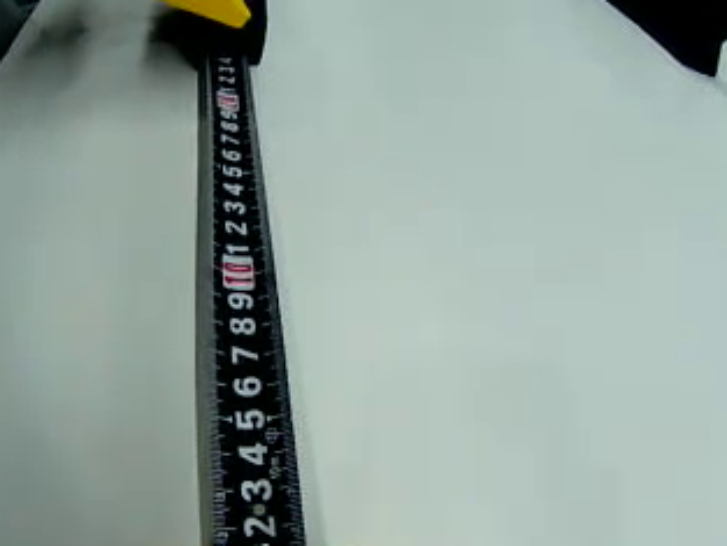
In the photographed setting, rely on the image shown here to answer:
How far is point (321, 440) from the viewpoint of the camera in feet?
0.465

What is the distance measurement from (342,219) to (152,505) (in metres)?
0.124

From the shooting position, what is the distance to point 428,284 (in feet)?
0.598

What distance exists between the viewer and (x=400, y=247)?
190 millimetres

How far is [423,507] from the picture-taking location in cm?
13.5

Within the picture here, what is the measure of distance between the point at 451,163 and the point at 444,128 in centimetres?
2.6

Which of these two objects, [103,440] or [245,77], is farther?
[245,77]

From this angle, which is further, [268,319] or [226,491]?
[268,319]

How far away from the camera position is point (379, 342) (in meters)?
0.164

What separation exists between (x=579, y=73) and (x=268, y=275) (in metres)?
0.295

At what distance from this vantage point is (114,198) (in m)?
0.181

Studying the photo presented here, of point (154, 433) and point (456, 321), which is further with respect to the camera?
point (456, 321)

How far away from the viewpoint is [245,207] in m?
0.174

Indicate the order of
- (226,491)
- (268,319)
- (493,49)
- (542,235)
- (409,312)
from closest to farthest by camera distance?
(226,491), (268,319), (409,312), (542,235), (493,49)

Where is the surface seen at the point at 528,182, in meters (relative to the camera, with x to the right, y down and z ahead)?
(0.081, -0.044, 0.229)

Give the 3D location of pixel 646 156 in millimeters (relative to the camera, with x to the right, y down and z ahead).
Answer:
(186, -77, 275)

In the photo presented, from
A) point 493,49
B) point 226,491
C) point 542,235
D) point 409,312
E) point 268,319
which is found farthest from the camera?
point 493,49

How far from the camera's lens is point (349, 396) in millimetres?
152

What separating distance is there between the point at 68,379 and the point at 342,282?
0.100m

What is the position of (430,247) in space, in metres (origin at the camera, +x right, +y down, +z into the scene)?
(0.027, -0.010, 0.193)

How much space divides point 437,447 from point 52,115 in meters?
0.235

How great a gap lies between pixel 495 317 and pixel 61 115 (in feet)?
0.736

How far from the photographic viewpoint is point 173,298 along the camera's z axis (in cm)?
16.0
